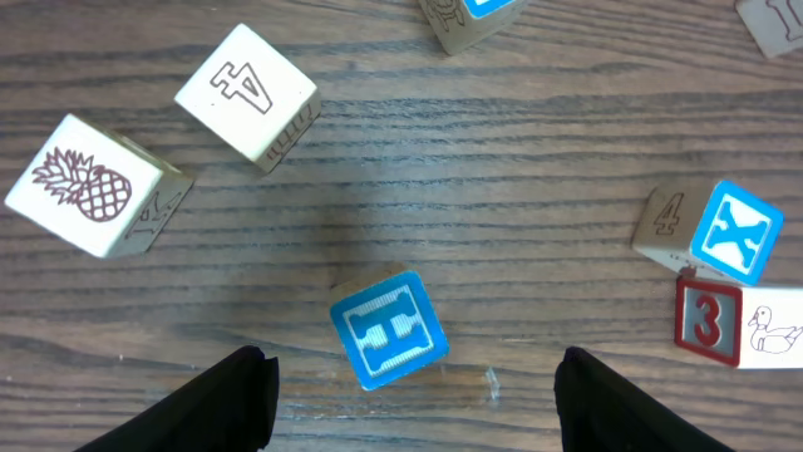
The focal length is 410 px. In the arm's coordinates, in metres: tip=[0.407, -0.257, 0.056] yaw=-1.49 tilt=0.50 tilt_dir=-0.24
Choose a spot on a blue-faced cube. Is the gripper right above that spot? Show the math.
Blue-faced cube: at (709, 227)
Going straight down, the gripper lands at: (382, 339)
Gap right in the image ≈ 0.115 m
Gap up in the image ≈ 0.036 m
Image right, in the arm's axes = (cos(yaw), sin(yaw)) = (cos(-1.49), sin(-1.49)) = (0.081, -0.997)
Image up, in the arm's axes = (-sin(yaw), cos(yaw)) = (0.997, 0.081)
Move = gap right × image right + gap up × image up = 0.115 × (0.081, -0.997) + 0.036 × (0.997, 0.081) = (0.045, -0.112) m
New position = tip + move = (0.407, -0.257) + (0.045, -0.112) = (0.452, -0.369) m
Length of the move = √(0.045² + (-0.112)²) = 0.121 m
Lined up (within 0.02 m)? 0.121 ≥ 0.02, so no
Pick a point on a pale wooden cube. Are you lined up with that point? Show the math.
Pale wooden cube: at (98, 192)
Going straight down, the gripper lands at: (382, 339)
Gap right in the image ≈ -0.081 m
Gap up in the image ≈ 0.043 m
Image right, in the arm's axes = (cos(yaw), sin(yaw)) = (cos(-1.49), sin(-1.49)) = (0.081, -0.997)
Image up, in the arm's axes = (-sin(yaw), cos(yaw)) = (0.997, 0.081)
Move = gap right × image right + gap up × image up = -0.081 × (0.081, -0.997) + 0.043 × (0.997, 0.081) = (0.036, 0.084) m
New position = tip + move = (0.407, -0.257) + (0.036, 0.084) = (0.443, -0.173) m
Length of the move = √(0.036² + 0.084²) = 0.091 m
Lined up (within 0.02 m)? 0.091 ≥ 0.02, so no
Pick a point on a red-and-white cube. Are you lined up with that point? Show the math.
Red-and-white cube: at (737, 322)
Going straight down, the gripper lands at: (382, 339)
Gap right in the image ≈ 0.130 m
Gap up in the image ≈ 0.002 m
Image right, in the arm's axes = (cos(yaw), sin(yaw)) = (cos(-1.49), sin(-1.49)) = (0.081, -0.997)
Image up, in the arm's axes = (-sin(yaw), cos(yaw)) = (0.997, 0.081)
Move = gap right × image right + gap up × image up = 0.130 × (0.081, -0.997) + 0.002 × (0.997, 0.081) = (0.013, -0.129) m
New position = tip + move = (0.407, -0.257) + (0.013, -0.129) = (0.420, -0.386) m
Length of the move = √(0.013² + (-0.129)²) = 0.130 m
Lined up (within 0.02 m)? 0.130 ≥ 0.02, so no
